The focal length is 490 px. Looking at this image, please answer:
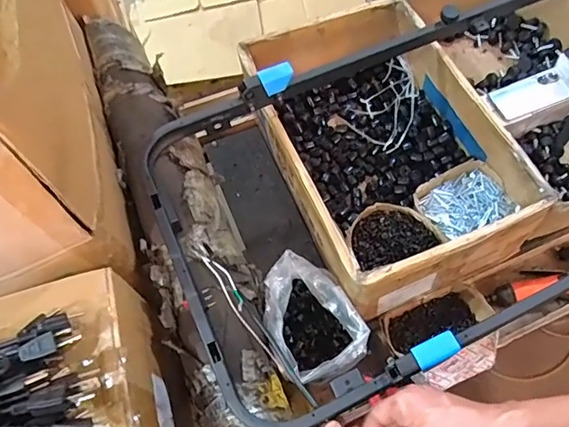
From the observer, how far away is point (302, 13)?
211.2 centimetres

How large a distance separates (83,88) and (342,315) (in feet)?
1.65

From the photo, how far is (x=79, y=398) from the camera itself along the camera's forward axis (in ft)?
1.66

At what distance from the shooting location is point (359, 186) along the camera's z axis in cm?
93.8

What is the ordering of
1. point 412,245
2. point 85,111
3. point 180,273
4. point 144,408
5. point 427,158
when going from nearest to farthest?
point 144,408 < point 180,273 < point 85,111 < point 412,245 < point 427,158

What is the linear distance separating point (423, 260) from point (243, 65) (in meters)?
0.48

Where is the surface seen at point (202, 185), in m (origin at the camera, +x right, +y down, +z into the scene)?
(-0.122, -0.043, 0.775)

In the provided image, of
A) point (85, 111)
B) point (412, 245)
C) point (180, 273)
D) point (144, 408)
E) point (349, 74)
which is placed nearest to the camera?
point (144, 408)

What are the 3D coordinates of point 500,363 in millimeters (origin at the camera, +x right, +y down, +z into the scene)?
(646, 447, 1383)

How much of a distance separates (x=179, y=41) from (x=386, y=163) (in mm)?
1364

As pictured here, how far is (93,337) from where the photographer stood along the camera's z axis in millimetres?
599

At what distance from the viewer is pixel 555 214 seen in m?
0.77

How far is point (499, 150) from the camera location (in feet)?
2.64

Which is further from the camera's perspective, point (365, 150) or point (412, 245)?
point (365, 150)

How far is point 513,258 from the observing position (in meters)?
0.86

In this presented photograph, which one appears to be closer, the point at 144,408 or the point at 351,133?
the point at 144,408

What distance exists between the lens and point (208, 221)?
741 millimetres

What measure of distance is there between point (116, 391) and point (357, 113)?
701mm

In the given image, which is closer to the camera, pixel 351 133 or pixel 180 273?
pixel 180 273

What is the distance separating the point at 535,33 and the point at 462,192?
0.51 m

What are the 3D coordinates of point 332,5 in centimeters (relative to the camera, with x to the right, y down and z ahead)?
(21.3, -89.2, 212.8)

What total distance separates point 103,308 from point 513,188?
66.0 cm

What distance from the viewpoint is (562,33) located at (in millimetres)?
1037
